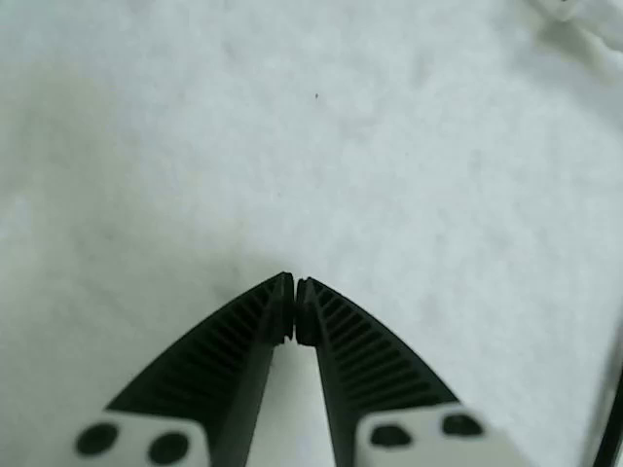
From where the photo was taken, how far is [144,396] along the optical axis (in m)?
0.087

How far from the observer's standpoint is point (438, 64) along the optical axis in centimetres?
15.9

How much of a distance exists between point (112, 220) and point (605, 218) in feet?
0.559

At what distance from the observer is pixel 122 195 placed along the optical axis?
15.9 centimetres

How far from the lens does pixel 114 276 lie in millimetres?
156

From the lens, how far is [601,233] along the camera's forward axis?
0.149 meters

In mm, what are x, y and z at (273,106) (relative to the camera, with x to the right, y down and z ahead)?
(-12, -44, 161)

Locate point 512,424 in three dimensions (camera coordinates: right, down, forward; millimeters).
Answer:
(67, 64, 144)

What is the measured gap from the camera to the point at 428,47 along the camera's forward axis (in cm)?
16.0

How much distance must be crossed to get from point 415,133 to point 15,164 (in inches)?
5.71

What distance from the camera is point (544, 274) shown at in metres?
0.149

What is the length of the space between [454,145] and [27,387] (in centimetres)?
17.0

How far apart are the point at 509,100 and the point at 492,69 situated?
13 mm

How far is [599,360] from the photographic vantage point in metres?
0.144

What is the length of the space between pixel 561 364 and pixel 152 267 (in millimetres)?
141

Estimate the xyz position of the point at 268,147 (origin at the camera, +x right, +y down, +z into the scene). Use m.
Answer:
(-0.013, -0.029, 0.159)

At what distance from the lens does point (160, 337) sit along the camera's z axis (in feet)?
0.502

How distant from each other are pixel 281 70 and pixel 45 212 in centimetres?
10.0
